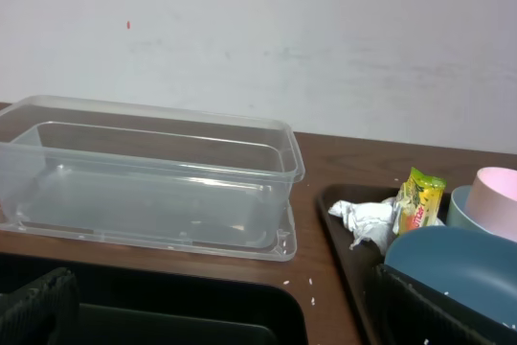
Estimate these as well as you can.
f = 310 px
Would denying that the wrapper is to the right of the pink cup be a mistake? Answer: No
After mirroring the image left-to-right, on which side of the gripper, left or right, would the pink cup sit? Answer: Left
